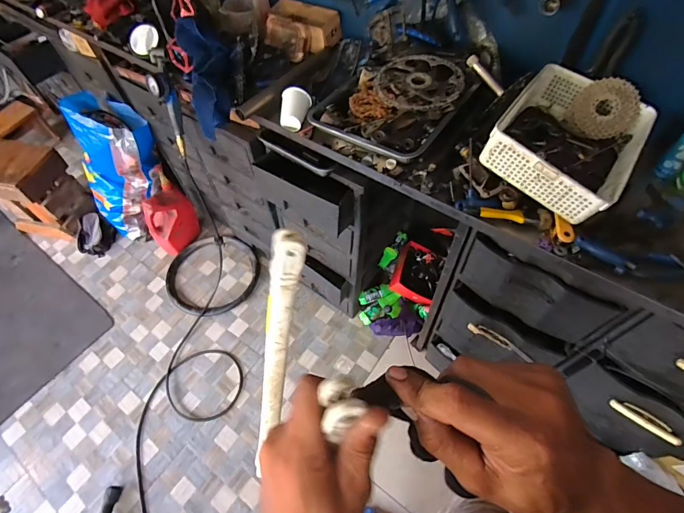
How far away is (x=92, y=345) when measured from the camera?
58.44 inches

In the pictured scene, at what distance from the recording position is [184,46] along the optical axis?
1.005m

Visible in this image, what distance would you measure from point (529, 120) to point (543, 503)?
31.35 inches

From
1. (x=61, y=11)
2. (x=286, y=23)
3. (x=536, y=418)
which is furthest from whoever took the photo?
(x=61, y=11)

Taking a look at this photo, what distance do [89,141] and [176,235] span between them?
1.557 feet

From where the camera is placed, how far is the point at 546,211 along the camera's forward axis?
2.388ft

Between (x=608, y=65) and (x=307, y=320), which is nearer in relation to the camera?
(x=608, y=65)

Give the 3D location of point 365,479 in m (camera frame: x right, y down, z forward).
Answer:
(0.014, 0.133, 0.220)

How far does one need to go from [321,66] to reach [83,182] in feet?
4.510

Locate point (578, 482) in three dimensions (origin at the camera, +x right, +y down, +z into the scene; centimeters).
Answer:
(13.2, 12.6, 20.7)

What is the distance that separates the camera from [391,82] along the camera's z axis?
836mm

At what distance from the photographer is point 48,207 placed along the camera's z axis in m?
1.654

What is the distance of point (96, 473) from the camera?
1253 mm

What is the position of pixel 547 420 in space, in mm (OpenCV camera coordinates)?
(114, 91, 206)

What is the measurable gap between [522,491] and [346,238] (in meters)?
0.959

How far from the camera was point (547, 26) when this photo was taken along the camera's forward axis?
78.3cm

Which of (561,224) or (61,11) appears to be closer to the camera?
(561,224)

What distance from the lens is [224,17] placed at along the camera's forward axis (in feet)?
3.855

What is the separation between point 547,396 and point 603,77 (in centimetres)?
86.0

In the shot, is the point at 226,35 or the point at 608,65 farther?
the point at 226,35

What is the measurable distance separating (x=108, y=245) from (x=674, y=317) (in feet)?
6.580

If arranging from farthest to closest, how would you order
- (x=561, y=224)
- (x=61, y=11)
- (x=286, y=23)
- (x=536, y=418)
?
(x=61, y=11), (x=286, y=23), (x=561, y=224), (x=536, y=418)

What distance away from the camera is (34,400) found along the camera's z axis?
54.29 inches
